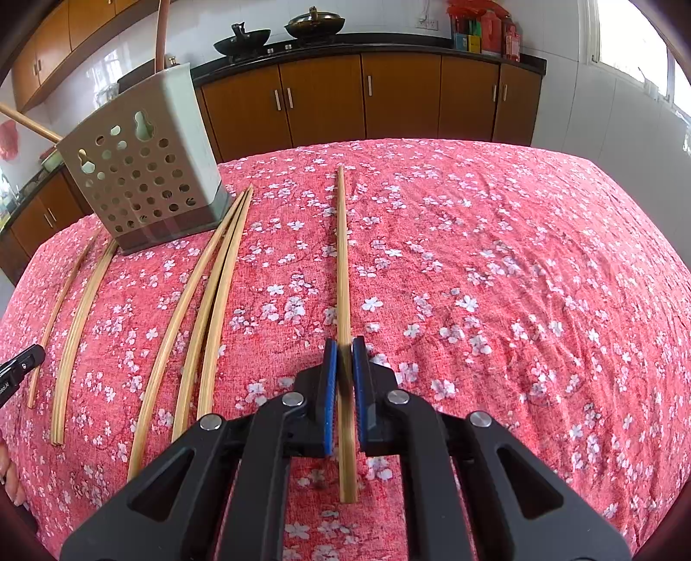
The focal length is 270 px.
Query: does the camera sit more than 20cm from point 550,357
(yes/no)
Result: no
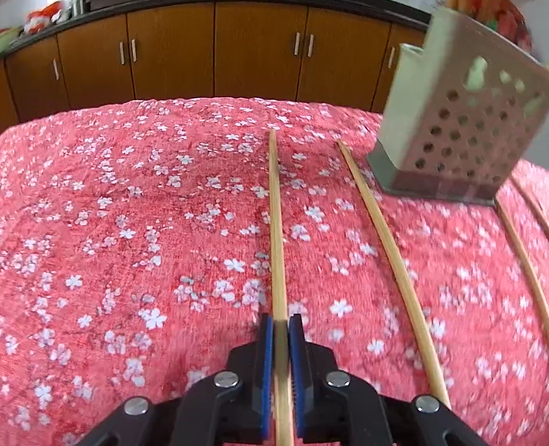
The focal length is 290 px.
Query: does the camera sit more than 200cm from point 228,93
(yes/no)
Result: no
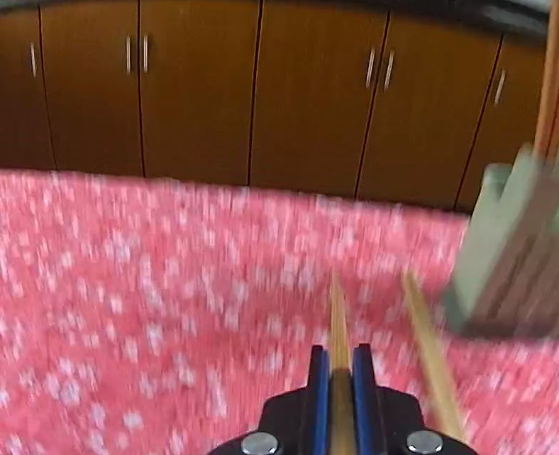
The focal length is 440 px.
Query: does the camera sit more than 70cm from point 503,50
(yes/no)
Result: yes
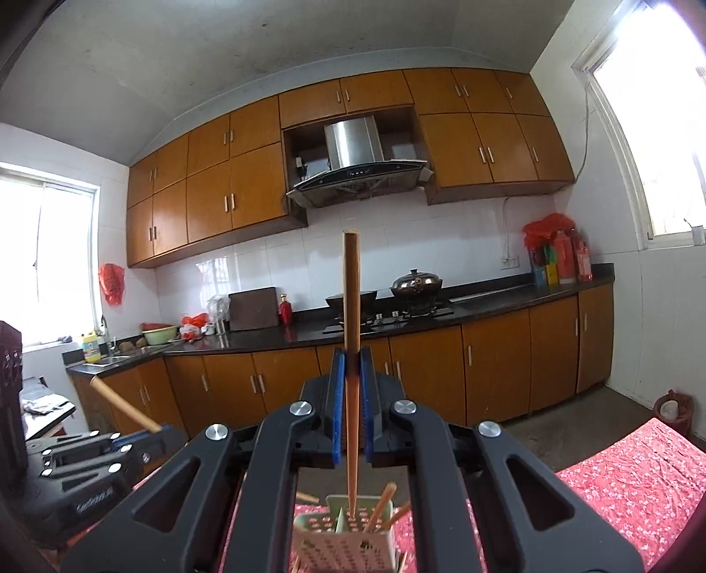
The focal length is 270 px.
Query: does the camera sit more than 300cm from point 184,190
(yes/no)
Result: no
